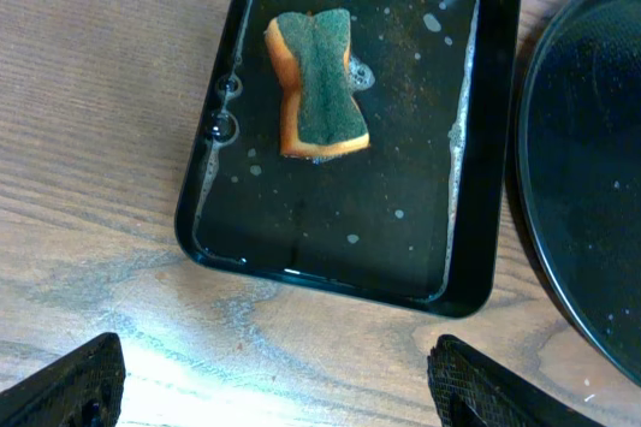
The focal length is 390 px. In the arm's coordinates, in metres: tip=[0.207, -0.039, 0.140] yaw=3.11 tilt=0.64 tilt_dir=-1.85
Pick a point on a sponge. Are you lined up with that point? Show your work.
Sponge: at (324, 128)
Where the gripper would land, going straight down: (232, 310)
Offset right in the picture ≈ 0.051 m
Offset up in the picture ≈ 0.110 m
Picture right, in the arm's axes = (cos(yaw), sin(yaw)) = (cos(3.11), sin(3.11)) = (-1.000, 0.032)
Picture up, in the arm's axes = (-sin(yaw), cos(yaw)) = (-0.032, -1.000)
Move = offset right * picture right + offset up * picture up = 0.051 * (-1.000, 0.032) + 0.110 * (-0.032, -1.000) = (-0.055, -0.108) m
Goal = tip + move = (0.207, -0.039) + (-0.055, -0.108) = (0.152, -0.147) m
Distance to move = sqrt((-0.055)^2 + (-0.108)^2) = 0.121 m
Lined up (within 0.02 m)? 0.121 >= 0.02, so no
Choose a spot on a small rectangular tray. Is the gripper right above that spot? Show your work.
Small rectangular tray: at (344, 226)
Where the gripper would land, going straight down: (232, 310)
Offset right in the picture ≈ 0.071 m
Offset up in the picture ≈ 0.053 m
Picture right, in the arm's axes = (cos(yaw), sin(yaw)) = (cos(3.11), sin(3.11)) = (-1.000, 0.032)
Picture up, in the arm's axes = (-sin(yaw), cos(yaw)) = (-0.032, -1.000)
Move = offset right * picture right + offset up * picture up = 0.071 * (-1.000, 0.032) + 0.053 * (-0.032, -1.000) = (-0.073, -0.051) m
Goal = tip + move = (0.207, -0.039) + (-0.073, -0.051) = (0.134, -0.090) m
Distance to move = sqrt((-0.073)^2 + (-0.051)^2) = 0.089 m
Lined up (within 0.02 m)? 0.089 >= 0.02, so no
